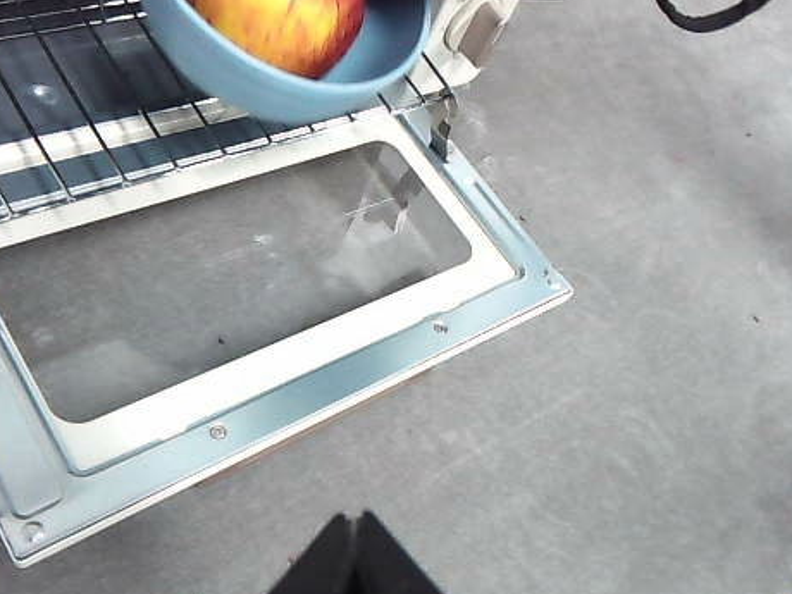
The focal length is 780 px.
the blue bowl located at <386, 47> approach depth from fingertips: 0.231 m
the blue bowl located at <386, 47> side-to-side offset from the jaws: Right 0.011 m
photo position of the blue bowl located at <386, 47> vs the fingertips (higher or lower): Higher
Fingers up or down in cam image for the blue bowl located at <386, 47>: Up
